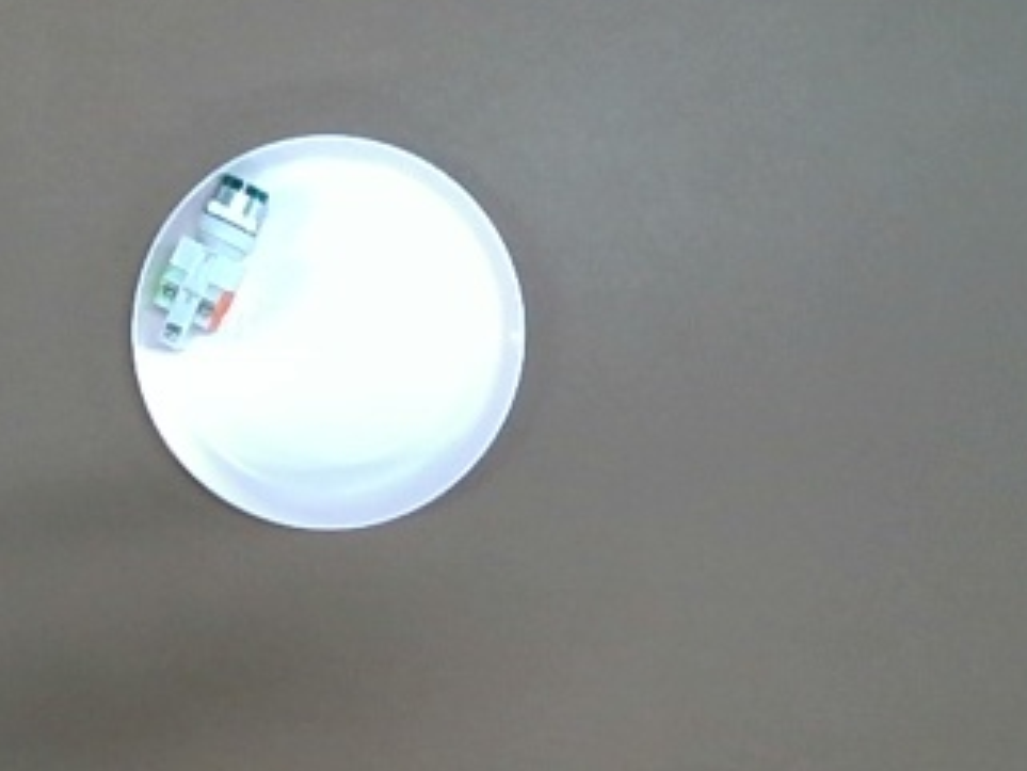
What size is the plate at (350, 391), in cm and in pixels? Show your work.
Actual size ≈ 18.6 cm
Edge pixels: (327, 135), (327, 529)
Size in pixels = 529 − 135 = 394 px
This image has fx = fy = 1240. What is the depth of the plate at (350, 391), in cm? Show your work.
Distance = focal length × actual size ÷ size in pixels = 1240 × 18.6 ÷ 394 = 58.5 cm
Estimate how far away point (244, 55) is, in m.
0.58
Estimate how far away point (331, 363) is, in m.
0.60
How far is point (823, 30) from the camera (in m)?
0.58
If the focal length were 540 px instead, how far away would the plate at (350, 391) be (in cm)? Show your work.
Distance = focal length × actual size ÷ size in pixels = 540 × 18.6 ÷ 394 = 25.5 cm
